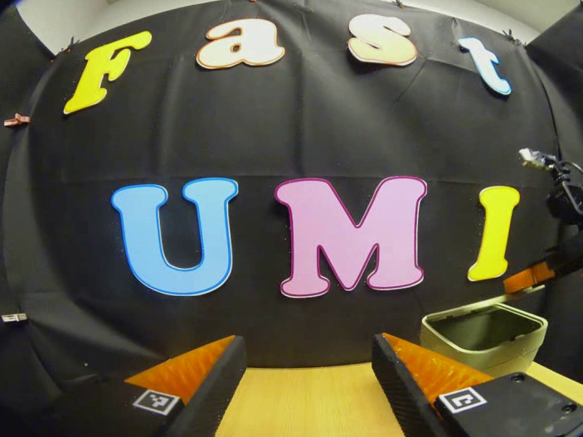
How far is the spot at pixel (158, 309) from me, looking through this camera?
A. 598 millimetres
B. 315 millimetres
A.
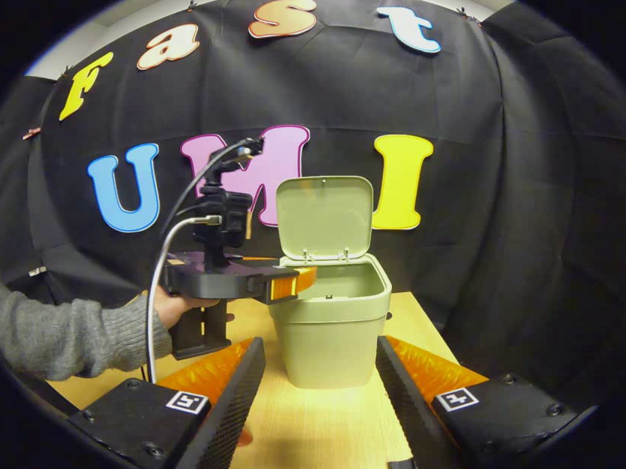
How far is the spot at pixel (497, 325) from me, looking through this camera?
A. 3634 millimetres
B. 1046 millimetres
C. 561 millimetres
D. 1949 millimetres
C.
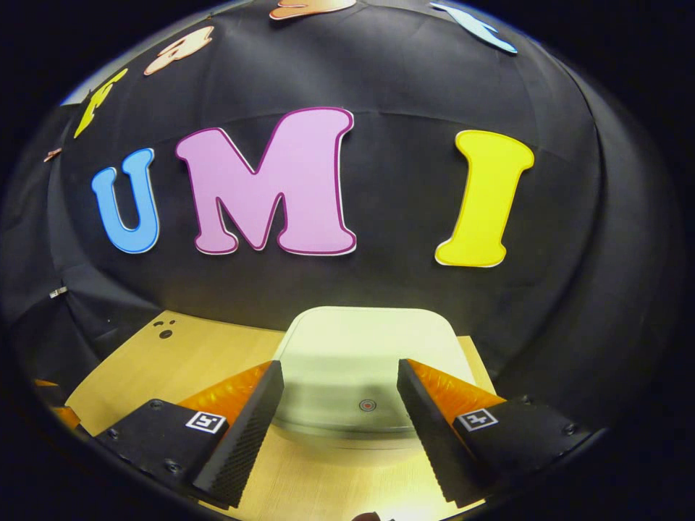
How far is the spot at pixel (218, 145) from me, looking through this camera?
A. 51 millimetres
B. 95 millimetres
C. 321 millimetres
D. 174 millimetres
C.
